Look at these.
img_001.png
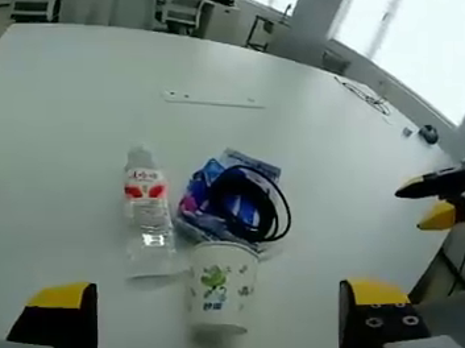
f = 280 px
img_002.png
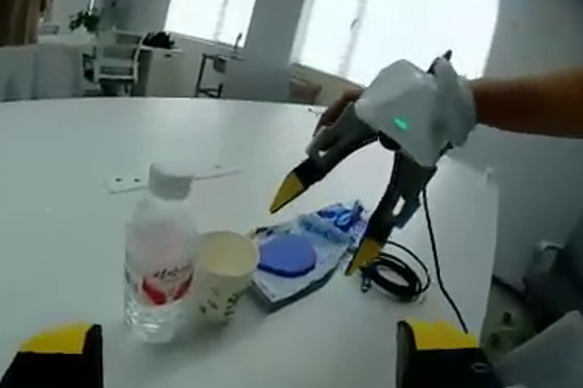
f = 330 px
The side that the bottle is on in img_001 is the left.
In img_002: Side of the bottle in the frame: left.
